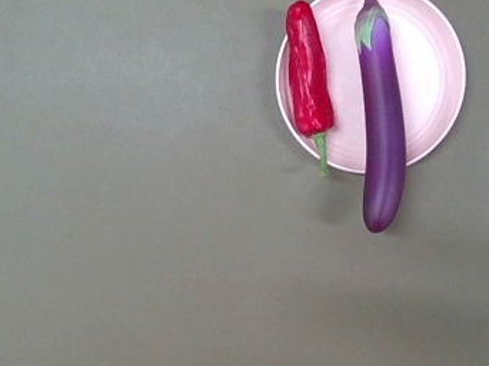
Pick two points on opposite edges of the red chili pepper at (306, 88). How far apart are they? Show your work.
Actual span ≈ 3.6 cm
Endpoints: (291, 91), (326, 85)
Span in the image = √((326 - 291)² + (91 - 85)²) = 36 px
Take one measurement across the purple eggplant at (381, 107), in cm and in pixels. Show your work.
Actual span ≈ 3.6 cm
Endpoints: (365, 108), (401, 106)
Span in the image = √((401 - 365)² + (108 - 106)²) = 36 px
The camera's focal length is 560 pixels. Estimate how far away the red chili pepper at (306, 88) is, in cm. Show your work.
Depth = focal length × actual span / span in the image = 560 × 3.6 / 36 = 56.0 cm
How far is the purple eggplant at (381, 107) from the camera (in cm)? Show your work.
Depth = focal length × actual span / span in the image = 560 × 3.6 / 36 = 56.0 cm
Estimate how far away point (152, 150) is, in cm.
62.3
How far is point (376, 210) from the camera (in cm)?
55.0
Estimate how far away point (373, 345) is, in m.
0.635
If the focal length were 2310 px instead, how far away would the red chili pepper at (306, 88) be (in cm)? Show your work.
Depth = focal length × actual span / span in the image = 2310 × 3.6 / 36 = 231.0 cm
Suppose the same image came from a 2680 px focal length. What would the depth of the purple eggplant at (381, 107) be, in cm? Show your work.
Depth = focal length × actual span / span in the image = 2680 × 3.6 / 36 = 268.0 cm
